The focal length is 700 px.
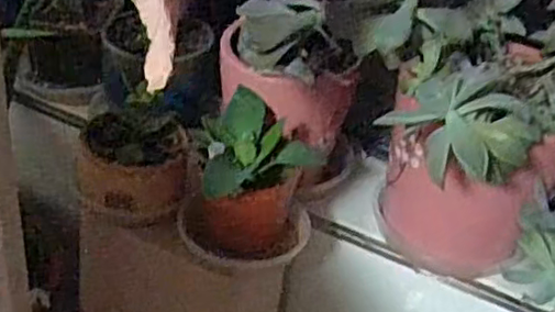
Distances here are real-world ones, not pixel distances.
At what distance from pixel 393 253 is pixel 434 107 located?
24.3 centimetres

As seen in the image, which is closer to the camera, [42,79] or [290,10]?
[290,10]

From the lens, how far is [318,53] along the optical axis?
28.76 inches

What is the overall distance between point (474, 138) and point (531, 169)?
14.3 cm

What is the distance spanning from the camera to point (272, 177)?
25.85 inches

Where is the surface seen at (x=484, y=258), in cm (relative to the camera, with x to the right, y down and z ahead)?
(20.3, 10.1, 69.9)

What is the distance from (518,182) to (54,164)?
572 mm

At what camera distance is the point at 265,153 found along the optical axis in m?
0.652

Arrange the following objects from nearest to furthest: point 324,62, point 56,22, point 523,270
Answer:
point 523,270 → point 324,62 → point 56,22

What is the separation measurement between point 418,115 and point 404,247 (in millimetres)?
231

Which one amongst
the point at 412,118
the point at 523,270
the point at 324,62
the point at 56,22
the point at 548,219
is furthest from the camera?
the point at 56,22

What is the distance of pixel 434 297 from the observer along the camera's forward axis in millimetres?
727

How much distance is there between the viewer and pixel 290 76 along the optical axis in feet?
2.205

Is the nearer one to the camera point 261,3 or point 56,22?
point 261,3

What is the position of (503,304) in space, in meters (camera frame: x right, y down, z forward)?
(0.223, 0.147, 0.699)

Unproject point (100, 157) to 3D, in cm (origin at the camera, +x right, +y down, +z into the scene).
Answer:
(-16.6, 0.2, 65.6)

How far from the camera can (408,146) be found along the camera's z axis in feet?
2.162

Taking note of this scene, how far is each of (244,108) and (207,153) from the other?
6.3 centimetres

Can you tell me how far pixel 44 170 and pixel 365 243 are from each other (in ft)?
1.422

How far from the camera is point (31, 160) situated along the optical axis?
894mm

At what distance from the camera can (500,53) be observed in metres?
0.706

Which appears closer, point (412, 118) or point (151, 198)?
point (412, 118)

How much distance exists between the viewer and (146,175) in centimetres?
66.5
